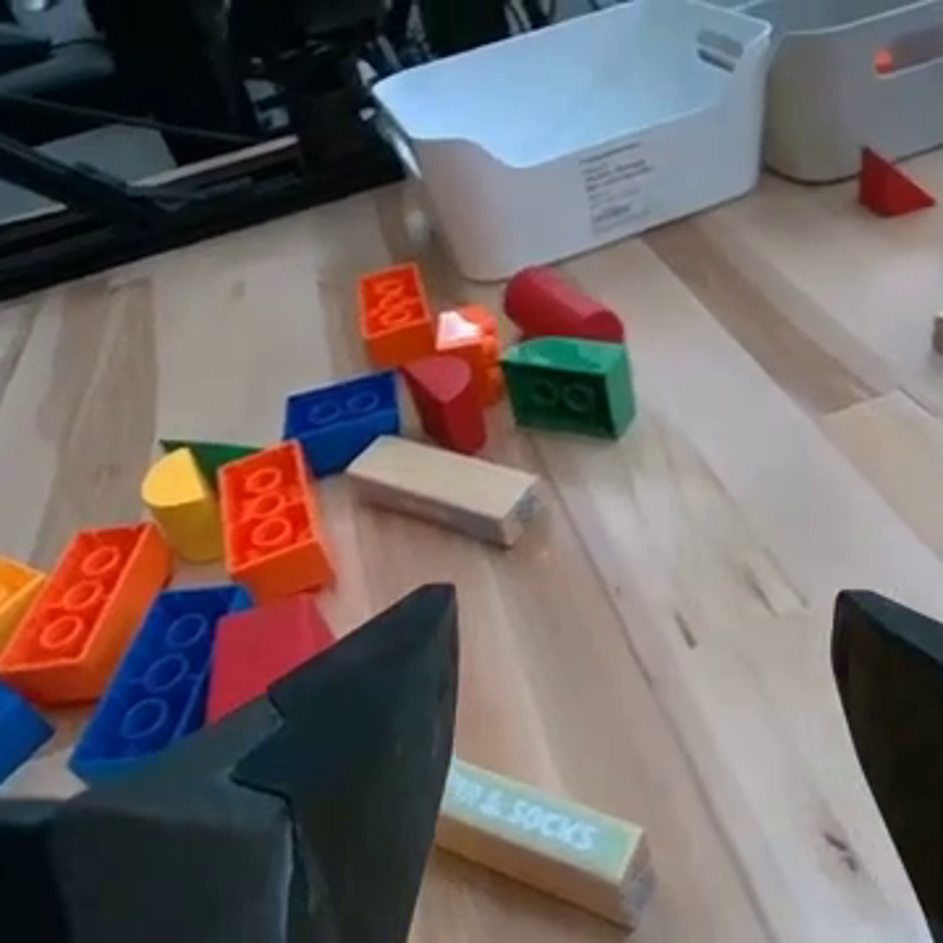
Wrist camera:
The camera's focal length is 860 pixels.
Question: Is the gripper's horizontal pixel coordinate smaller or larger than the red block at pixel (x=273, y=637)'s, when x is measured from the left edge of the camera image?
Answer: larger

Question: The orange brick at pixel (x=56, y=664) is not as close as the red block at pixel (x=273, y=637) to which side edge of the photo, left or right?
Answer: right

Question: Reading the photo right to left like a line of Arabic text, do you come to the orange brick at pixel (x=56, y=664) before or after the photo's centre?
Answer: after

